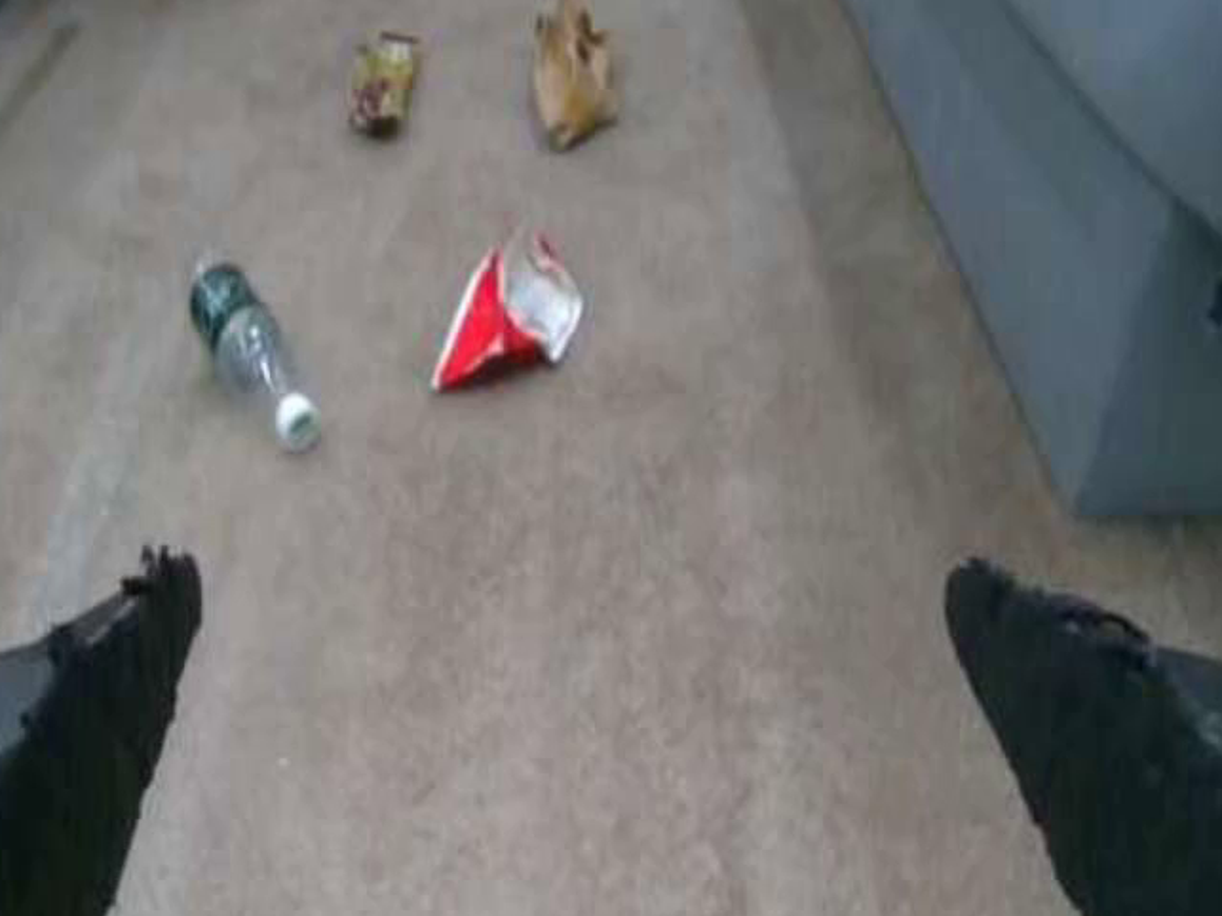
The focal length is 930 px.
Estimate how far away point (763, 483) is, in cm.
66.4
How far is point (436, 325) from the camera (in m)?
0.822
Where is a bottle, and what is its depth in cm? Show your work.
Location: (248, 343)
Edges: (218, 373), (284, 341)
Span in the image = √((284 - 218)² + (373 - 341)²) = 73 px
Real span ≈ 5.9 cm
Depth = focal length × real span / span in the image = 930 × 5.9 / 73 = 75.2 cm
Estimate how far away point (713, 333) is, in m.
0.774
